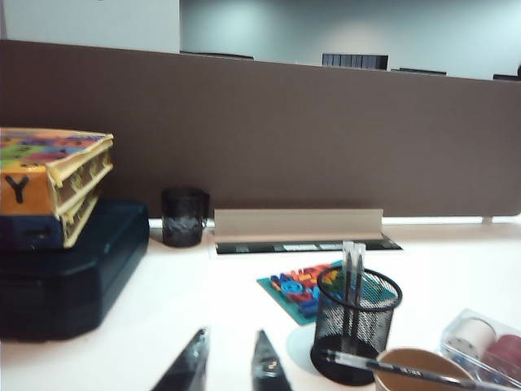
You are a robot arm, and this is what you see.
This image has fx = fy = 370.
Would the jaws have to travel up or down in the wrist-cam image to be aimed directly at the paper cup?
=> down
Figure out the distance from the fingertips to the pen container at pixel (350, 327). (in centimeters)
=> 31 cm
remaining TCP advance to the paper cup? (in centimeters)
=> 15 cm
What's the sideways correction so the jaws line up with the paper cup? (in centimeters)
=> right by 14 cm
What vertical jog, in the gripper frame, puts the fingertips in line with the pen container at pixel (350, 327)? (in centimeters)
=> down by 22 cm
